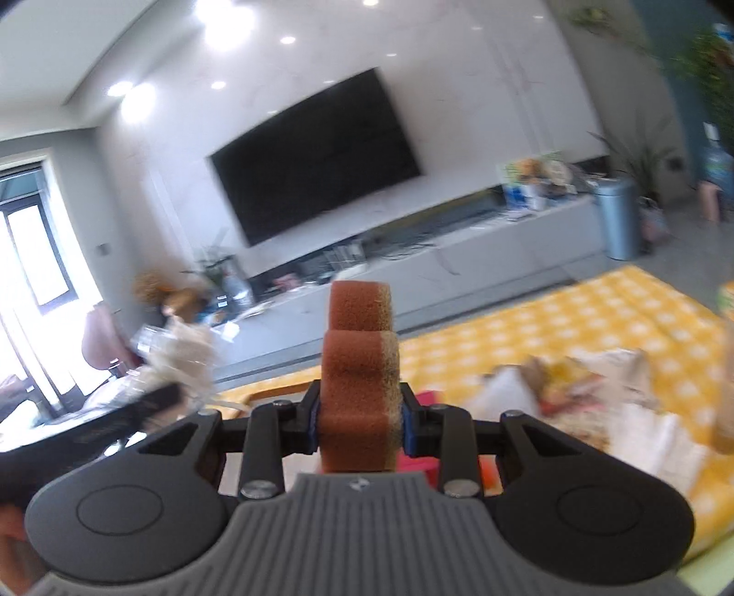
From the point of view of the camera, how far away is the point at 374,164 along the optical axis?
163.7 centimetres

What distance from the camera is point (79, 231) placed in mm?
1793

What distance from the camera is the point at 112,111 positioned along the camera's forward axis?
5.917 feet

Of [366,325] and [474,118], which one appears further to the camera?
[474,118]

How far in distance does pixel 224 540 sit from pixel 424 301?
1729mm

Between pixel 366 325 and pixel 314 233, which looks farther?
pixel 314 233

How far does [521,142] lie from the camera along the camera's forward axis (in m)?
1.521

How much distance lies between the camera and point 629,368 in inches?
12.38

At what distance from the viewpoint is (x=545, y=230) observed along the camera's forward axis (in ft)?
4.826

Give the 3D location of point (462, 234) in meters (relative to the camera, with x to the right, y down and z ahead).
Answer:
(0.506, -0.378, 1.657)

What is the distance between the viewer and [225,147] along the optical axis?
1.716m

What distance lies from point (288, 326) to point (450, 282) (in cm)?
93.3

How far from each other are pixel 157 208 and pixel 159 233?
0.179 meters

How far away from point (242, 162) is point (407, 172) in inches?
36.13

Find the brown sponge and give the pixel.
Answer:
(359, 390)

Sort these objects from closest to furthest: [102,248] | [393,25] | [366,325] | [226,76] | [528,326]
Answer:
1. [366,325]
2. [528,326]
3. [393,25]
4. [226,76]
5. [102,248]

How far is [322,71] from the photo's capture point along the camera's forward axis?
1.544 m

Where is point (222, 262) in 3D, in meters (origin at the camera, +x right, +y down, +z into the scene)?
(-0.872, -0.293, 2.029)
